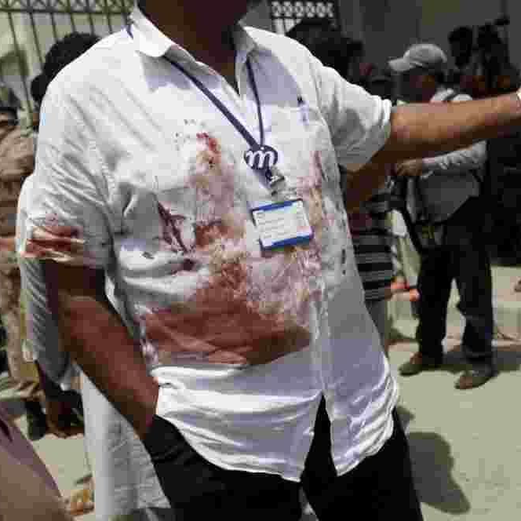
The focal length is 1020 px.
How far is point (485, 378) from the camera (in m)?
5.009
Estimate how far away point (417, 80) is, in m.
4.967
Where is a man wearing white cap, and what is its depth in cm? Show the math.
Position in the image: (448, 229)
Edges: (426, 43), (464, 388)
Span in pixels = √((464 - 426)² + (388 - 43)²) = 347 px
Actual span ≈ 168.5 cm
Depth = focal length × actual span / span in pixels = 1020 × 168.5 / 347 = 495.3 cm
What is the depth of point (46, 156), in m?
2.576
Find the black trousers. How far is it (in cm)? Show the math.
Position in the image: (468, 283)
Edges: (441, 358), (468, 201)
Span in pixels = √((468 - 441)² + (358 - 201)²) = 159 px
Actual span ≈ 78.4 cm
Depth = focal length × actual span / span in pixels = 1020 × 78.4 / 159 = 502.9 cm
